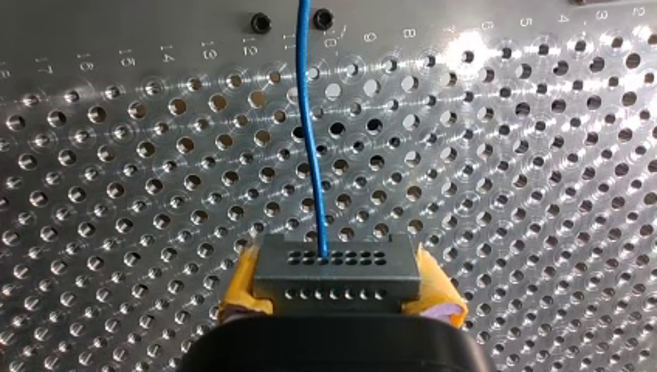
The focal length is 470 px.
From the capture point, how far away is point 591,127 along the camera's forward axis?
0.849 ft

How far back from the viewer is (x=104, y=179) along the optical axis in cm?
24.6

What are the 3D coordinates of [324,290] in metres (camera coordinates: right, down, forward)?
(-0.001, 0.022, 0.111)

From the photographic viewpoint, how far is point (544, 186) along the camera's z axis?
0.27m

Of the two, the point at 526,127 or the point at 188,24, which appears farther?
the point at 526,127

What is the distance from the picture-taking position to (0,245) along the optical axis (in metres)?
0.25

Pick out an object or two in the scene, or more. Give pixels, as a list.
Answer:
- connector (337,267)

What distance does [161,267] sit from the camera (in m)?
0.26

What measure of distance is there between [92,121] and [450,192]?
0.19 metres

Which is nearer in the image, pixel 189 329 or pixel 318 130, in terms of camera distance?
pixel 318 130

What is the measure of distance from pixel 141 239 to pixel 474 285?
0.20m

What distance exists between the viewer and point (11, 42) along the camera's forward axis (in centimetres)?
22.2

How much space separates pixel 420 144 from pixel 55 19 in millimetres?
191

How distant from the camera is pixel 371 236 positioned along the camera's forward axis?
26.9cm

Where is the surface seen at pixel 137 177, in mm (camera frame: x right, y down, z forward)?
(-102, -11, 247)

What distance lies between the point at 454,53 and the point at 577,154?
9.3 centimetres

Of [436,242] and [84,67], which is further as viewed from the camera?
[436,242]

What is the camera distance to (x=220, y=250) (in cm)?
26.4
